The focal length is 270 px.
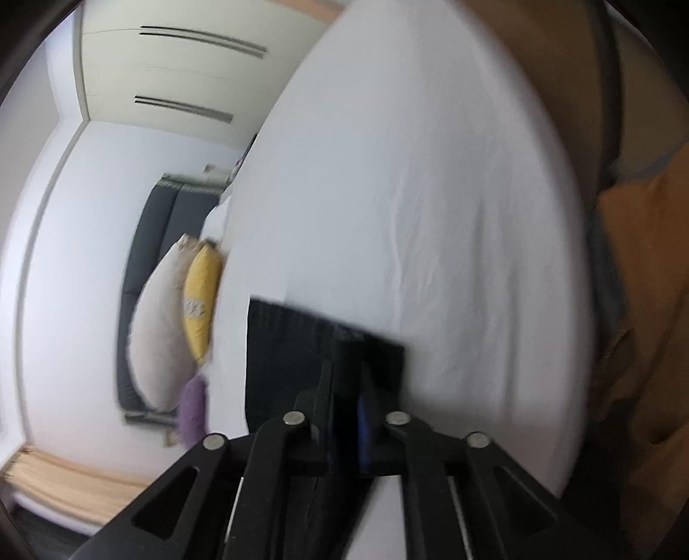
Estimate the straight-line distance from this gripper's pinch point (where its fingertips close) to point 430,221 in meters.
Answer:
0.092

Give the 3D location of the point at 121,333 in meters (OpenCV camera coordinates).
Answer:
(-1.748, 0.264, 1.526)

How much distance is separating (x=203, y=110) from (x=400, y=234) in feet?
8.801

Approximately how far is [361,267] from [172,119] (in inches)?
111.29

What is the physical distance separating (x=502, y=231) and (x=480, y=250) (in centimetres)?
1.4

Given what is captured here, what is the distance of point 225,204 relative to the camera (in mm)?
1548

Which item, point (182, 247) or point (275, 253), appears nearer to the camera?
point (275, 253)

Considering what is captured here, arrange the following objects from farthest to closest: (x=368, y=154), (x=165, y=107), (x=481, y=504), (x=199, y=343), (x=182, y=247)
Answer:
1. (x=165, y=107)
2. (x=182, y=247)
3. (x=199, y=343)
4. (x=368, y=154)
5. (x=481, y=504)

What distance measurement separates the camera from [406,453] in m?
0.065

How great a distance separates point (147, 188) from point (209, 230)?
0.985m

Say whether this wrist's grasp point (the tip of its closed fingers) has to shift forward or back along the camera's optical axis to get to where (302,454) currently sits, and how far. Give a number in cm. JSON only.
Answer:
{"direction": "back", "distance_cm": 6.1}

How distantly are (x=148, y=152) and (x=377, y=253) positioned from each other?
109.48 inches

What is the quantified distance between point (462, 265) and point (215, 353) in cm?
93.0

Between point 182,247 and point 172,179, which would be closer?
point 182,247

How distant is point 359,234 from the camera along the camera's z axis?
0.196 metres

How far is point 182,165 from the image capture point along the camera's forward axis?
1.902 meters

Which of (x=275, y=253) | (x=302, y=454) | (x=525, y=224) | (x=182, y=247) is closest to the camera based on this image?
(x=302, y=454)

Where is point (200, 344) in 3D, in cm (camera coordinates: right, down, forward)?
(-53.8, 16.7, 87.6)

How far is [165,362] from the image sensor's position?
3.900 ft

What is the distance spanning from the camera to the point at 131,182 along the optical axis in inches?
64.49

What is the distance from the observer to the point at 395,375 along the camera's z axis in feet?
0.451

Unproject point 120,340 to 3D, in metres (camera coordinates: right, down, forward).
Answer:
(-1.756, 0.318, 1.516)

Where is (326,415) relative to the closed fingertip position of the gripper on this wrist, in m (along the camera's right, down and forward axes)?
(-0.007, 0.003, -0.044)

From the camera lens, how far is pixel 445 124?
134mm

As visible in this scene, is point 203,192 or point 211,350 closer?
point 211,350

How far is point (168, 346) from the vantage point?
1.178m

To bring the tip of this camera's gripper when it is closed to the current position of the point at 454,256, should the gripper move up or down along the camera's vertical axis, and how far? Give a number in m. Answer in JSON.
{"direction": "up", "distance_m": 0.057}
